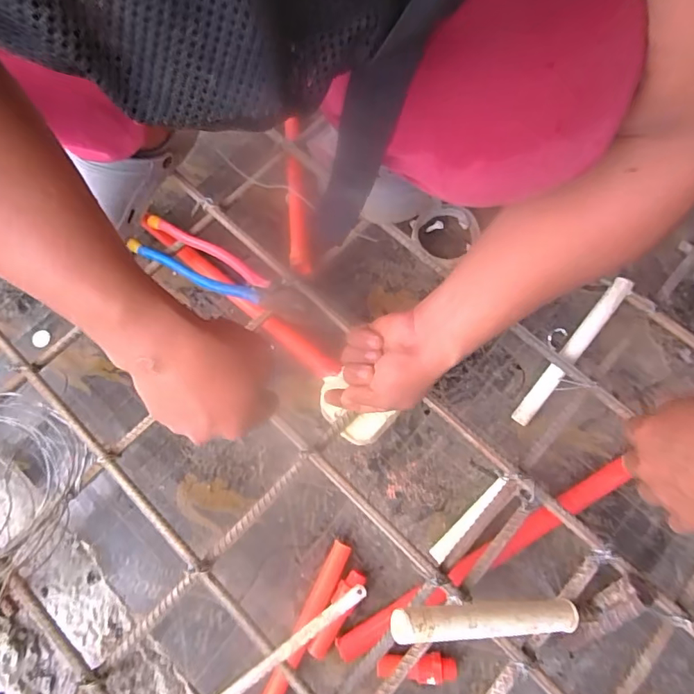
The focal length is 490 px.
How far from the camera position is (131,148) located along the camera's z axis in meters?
0.52

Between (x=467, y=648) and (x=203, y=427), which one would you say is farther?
(x=467, y=648)

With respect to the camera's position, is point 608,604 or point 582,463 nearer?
point 608,604

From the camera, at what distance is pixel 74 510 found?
585 mm

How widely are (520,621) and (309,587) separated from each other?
240mm

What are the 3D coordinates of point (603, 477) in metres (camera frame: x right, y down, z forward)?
(0.290, 0.148, 0.555)

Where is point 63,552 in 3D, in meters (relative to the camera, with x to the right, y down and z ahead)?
(-0.334, 0.242, 0.578)

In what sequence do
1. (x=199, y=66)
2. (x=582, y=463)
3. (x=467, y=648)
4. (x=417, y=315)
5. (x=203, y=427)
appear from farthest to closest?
(x=582, y=463) > (x=467, y=648) > (x=417, y=315) > (x=203, y=427) > (x=199, y=66)

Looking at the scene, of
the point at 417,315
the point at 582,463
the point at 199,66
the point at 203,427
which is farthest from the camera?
the point at 582,463

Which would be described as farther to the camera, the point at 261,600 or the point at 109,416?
the point at 109,416

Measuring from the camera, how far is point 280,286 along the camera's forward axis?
0.59 m

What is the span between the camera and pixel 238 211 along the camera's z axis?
2.237 feet

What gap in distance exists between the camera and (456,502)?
0.58 meters

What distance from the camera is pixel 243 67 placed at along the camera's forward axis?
0.18m

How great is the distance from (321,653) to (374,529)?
0.14 m

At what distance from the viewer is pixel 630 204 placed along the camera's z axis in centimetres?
31.6

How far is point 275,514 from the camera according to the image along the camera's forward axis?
583mm

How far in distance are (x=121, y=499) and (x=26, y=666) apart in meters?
0.19

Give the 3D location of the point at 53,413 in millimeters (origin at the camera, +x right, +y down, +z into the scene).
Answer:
(-331, 76, 554)

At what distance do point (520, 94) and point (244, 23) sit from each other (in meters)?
0.13

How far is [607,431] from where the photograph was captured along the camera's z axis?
0.60 m

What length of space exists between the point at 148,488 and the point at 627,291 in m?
0.61

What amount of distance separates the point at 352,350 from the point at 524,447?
0.836 feet
